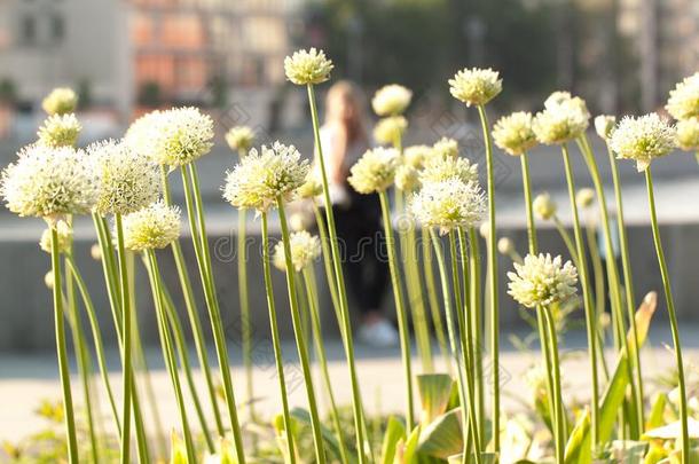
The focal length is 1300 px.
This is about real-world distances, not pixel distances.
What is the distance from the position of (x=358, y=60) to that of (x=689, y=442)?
221 feet

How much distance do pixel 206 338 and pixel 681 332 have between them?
9.17ft

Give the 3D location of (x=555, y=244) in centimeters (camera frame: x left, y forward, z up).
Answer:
(-124, 783, -8)

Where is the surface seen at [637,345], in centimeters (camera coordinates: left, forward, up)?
(-56, 251, -22)

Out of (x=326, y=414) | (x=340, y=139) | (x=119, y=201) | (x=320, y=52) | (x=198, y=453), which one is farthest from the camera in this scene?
(x=340, y=139)

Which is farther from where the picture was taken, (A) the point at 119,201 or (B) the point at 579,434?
(B) the point at 579,434

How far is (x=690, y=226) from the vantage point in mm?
8055

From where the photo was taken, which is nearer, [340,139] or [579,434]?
[579,434]

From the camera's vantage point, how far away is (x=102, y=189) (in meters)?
1.69

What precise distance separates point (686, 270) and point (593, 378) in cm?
592

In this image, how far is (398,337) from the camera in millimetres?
7711

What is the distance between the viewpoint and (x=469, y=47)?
69062 millimetres

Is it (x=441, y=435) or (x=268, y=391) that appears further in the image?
(x=268, y=391)

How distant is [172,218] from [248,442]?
7.09 feet

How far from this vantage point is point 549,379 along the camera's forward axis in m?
2.27

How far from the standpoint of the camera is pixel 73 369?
686cm

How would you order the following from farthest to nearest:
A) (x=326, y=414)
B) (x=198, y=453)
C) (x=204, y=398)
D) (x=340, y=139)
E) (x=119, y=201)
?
1. (x=340, y=139)
2. (x=204, y=398)
3. (x=326, y=414)
4. (x=198, y=453)
5. (x=119, y=201)

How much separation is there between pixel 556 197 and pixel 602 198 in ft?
80.6

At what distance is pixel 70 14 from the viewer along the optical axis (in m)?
75.5

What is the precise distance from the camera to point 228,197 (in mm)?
1872

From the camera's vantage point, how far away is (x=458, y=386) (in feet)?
8.16

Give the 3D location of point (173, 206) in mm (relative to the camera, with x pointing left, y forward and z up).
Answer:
(273, 2014, 39)

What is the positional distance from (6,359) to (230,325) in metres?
1.43
